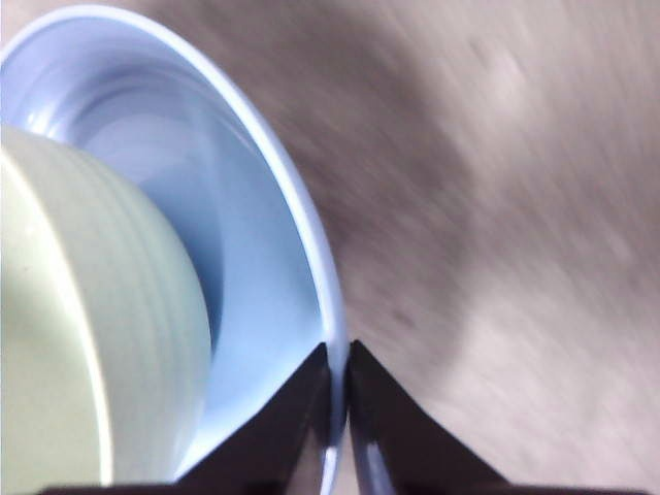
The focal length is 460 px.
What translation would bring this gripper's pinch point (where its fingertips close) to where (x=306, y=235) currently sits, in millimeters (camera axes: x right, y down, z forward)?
(-8, -32, -14)

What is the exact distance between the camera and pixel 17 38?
0.514 ft

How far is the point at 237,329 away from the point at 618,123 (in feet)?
0.411

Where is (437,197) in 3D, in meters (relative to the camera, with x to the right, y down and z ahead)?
(0.030, -0.015, 0.140)

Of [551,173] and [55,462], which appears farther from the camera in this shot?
[55,462]

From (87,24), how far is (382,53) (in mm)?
91

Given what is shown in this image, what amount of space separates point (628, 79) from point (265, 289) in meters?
0.113

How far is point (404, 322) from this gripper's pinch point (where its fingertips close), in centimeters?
3.6

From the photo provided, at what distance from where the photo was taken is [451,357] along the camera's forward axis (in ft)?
0.481

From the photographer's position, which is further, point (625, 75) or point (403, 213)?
point (403, 213)

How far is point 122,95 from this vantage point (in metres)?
0.163

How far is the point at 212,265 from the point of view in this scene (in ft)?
0.522

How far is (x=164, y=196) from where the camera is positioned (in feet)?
0.540

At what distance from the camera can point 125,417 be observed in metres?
0.105

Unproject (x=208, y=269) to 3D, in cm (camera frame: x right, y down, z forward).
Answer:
(-4.5, 0.8, 16.0)

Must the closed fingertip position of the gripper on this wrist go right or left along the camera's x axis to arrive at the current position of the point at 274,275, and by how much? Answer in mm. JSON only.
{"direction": "left", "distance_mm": 21}

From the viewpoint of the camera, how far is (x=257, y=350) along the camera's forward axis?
15.4cm

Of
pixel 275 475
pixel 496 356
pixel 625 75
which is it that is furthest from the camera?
pixel 496 356

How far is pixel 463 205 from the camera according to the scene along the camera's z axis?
136mm

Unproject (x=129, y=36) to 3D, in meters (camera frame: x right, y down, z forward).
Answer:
(-0.062, -0.062, 0.139)

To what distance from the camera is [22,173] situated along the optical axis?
0.101 meters

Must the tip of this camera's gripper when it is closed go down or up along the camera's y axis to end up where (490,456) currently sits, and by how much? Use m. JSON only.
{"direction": "down", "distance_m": 0.036}

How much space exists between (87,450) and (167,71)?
0.132 m

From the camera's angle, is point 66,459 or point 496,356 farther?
point 66,459

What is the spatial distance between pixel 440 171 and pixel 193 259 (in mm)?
89

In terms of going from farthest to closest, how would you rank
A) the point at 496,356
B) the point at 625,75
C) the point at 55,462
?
1. the point at 55,462
2. the point at 496,356
3. the point at 625,75

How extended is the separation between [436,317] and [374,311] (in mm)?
22
